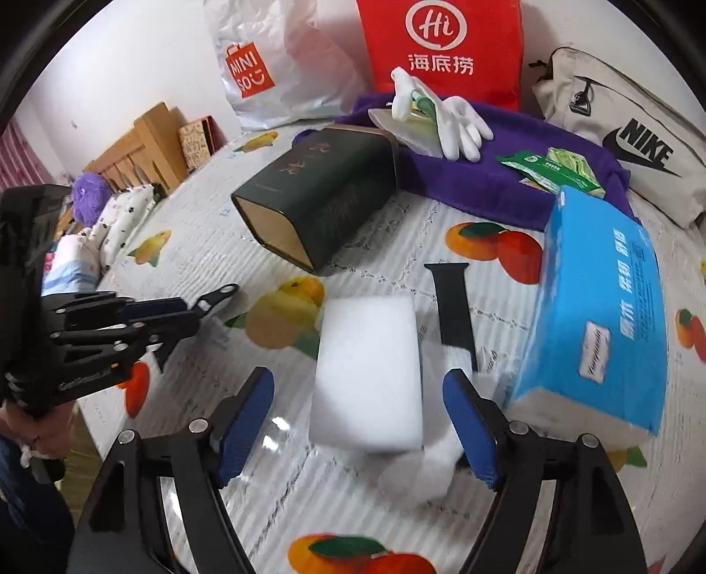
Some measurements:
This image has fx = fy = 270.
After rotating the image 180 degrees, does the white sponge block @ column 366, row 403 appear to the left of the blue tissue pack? no
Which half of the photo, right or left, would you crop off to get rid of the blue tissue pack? right
